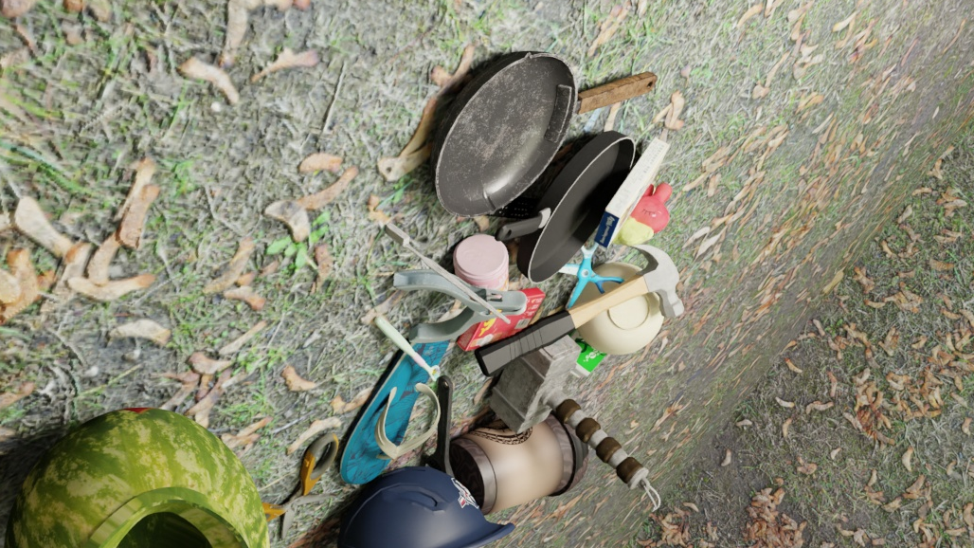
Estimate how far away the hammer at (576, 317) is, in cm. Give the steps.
Opposite edges: (474, 352), (676, 288)
Real span parallel to the image plane ≈ 30.9 cm
Apparent span = sqrt((676 - 474)^2 + (352 - 288)^2) = 212 px
Focal length ≈ 870 px
Distance from the camera = focal length * real span / apparent span = 870 * 30.9 / 212 = 126.8 cm
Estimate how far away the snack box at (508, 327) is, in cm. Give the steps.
Opposite edges: (464, 350), (544, 292)
Real span parallel to the image plane ≈ 14.3 cm
Apparent span = sqrt((544 - 464)^2 + (350 - 292)^2) = 99 px
Distance from the camera = focal length * real span / apparent span = 870 * 14.3 / 99 = 125.7 cm
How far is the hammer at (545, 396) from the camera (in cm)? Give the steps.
Opposite edges: (560, 338), (657, 509)
Real span parallel to the image plane ≈ 30.3 cm
Apparent span = sqrt((657 - 560)^2 + (509 - 338)^2) = 197 px
Distance from the camera = focal length * real span / apparent span = 870 * 30.3 / 197 = 133.8 cm
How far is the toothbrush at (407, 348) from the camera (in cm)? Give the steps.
Opposite edges: (377, 316), (438, 377)
Real span parallel to the image plane ≈ 10.9 cm
Apparent span = sqrt((438 - 377)^2 + (377 - 316)^2) = 86 px
Distance from the camera = focal length * real span / apparent span = 870 * 10.9 / 86 = 110.3 cm
